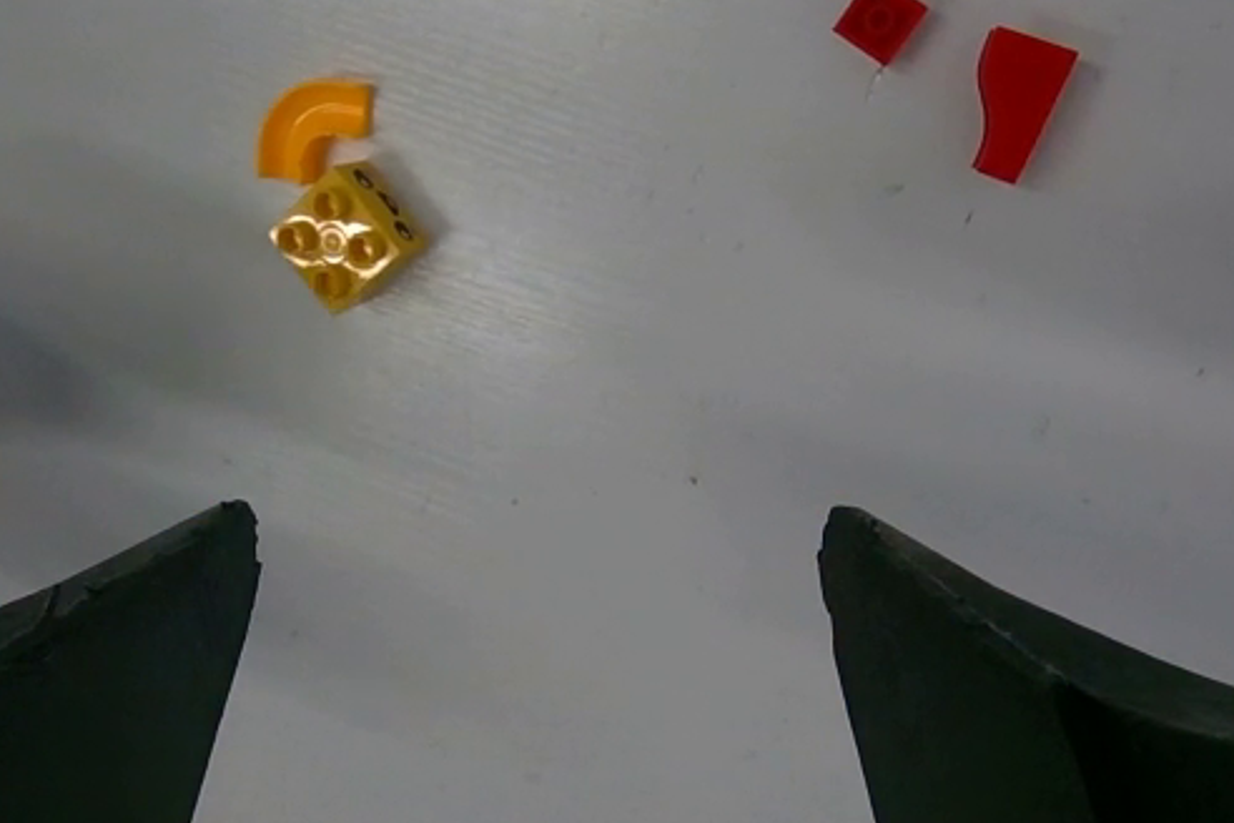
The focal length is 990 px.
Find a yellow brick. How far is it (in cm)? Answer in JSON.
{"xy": [344, 234], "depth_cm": 28.2}
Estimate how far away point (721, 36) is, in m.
0.255
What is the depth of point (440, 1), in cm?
27.3
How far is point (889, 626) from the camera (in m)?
0.116
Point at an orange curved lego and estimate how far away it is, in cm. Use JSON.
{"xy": [324, 109], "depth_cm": 28.7}
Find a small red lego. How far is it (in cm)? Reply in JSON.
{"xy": [886, 13], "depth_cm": 23.6}
